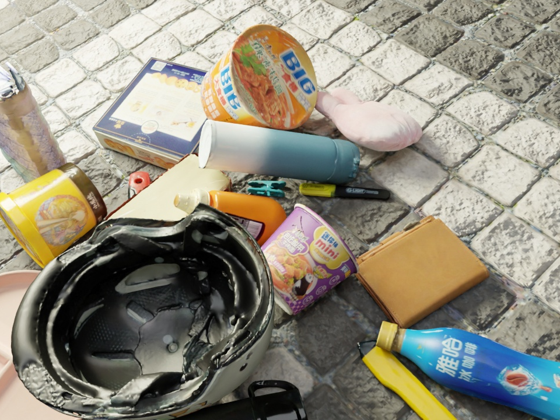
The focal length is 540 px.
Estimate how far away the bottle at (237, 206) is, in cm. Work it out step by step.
Edges: (178, 194), (272, 234)
Actual span across the line of sight ≈ 13.0 cm
Span in the image = √((272 − 178)² + (234 − 194)²) = 102 px
Depth = focal length × actual span / span in the image = 540 × 13.0 / 102 = 68.8 cm
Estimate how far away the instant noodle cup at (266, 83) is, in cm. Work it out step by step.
Edges: (202, 82), (317, 82)
Actual span across the line of sight ≈ 16.7 cm
Span in the image = 317 − 202 = 115 px
Depth = focal length × actual span / span in the image = 540 × 16.7 / 115 = 78.4 cm
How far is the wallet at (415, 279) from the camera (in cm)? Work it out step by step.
Edges: (373, 298), (462, 241)
Actual span across the line of sight ≈ 13.0 cm
Span in the image = √((462 − 373)² + (298 − 241)²) = 106 px
Depth = focal length × actual span / span in the image = 540 × 13.0 / 106 = 66.2 cm
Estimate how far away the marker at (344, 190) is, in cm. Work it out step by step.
Edges: (299, 188), (390, 196)
Actual span across the line of sight ≈ 12.7 cm
Span in the image = √((390 − 299)² + (196 − 188)²) = 91 px
Depth = focal length × actual span / span in the image = 540 × 12.7 / 91 = 75.4 cm
